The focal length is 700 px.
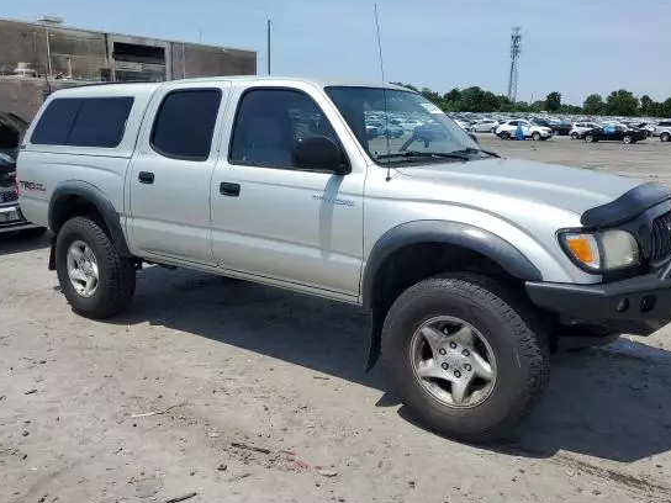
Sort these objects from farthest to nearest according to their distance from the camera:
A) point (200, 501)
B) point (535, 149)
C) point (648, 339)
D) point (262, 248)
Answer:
point (535, 149)
point (648, 339)
point (262, 248)
point (200, 501)

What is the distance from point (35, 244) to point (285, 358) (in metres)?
5.79

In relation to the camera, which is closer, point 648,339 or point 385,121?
point 385,121

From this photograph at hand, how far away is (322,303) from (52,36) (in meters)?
38.6

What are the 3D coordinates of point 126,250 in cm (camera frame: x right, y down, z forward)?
(-167, 0, 564)

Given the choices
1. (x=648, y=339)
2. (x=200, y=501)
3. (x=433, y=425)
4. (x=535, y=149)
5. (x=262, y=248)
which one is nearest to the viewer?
(x=200, y=501)

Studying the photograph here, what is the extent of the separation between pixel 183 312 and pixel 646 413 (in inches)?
152

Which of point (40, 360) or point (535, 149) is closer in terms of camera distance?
point (40, 360)

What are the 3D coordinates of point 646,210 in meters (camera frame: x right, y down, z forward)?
(1.68, -0.22, 3.78)

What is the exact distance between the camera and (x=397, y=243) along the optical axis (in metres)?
3.87

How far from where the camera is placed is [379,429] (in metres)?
3.99

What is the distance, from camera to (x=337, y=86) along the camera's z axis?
461 centimetres

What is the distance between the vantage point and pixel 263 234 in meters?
4.61

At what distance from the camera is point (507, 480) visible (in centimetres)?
344

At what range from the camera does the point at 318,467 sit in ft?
11.7

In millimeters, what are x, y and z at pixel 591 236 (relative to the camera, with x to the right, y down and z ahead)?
(1237, -74, 3385)

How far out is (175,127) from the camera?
207 inches

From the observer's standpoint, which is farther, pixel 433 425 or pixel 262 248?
pixel 262 248

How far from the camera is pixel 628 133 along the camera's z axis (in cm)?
4847

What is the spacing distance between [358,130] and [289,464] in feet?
6.65

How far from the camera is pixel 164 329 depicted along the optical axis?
579cm

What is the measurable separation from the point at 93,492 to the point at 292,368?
6.06 ft

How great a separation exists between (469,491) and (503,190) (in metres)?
1.53
